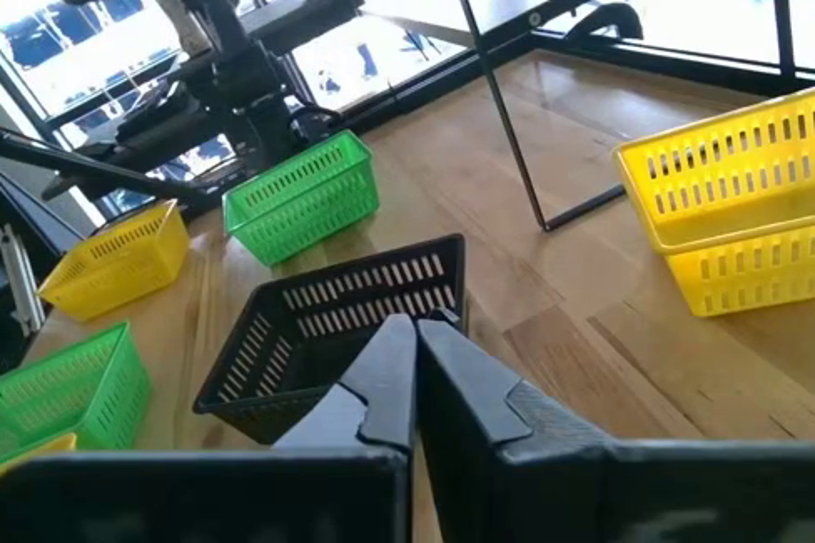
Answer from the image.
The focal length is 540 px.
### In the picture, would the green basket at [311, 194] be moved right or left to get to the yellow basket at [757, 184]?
Right.

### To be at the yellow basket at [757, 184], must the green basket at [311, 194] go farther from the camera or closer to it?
Closer.

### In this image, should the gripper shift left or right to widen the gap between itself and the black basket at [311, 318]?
Right.

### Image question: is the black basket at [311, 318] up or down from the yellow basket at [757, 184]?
Down.

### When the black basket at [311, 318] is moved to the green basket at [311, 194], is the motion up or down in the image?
Up.

